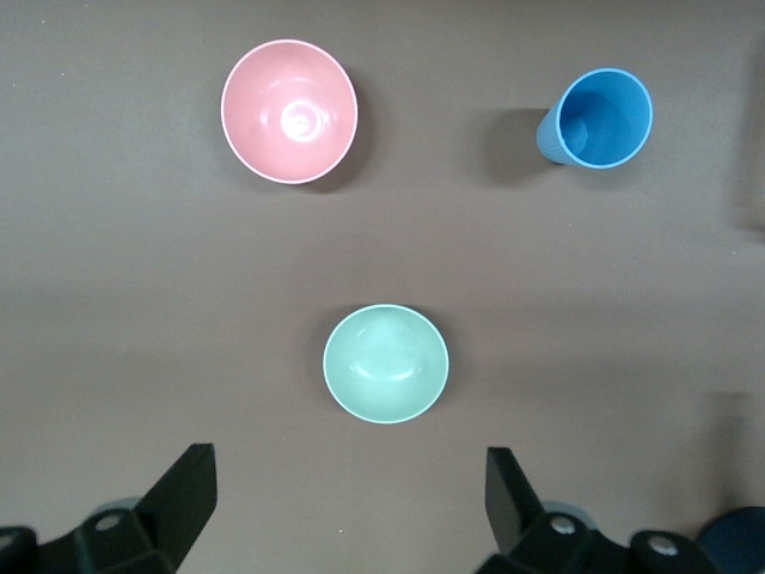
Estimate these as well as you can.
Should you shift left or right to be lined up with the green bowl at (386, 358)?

right

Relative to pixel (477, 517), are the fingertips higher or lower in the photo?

higher

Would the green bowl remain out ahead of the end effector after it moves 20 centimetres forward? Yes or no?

yes

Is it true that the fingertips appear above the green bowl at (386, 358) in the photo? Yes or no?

no

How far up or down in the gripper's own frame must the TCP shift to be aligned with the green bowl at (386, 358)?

down by 6.6 centimetres

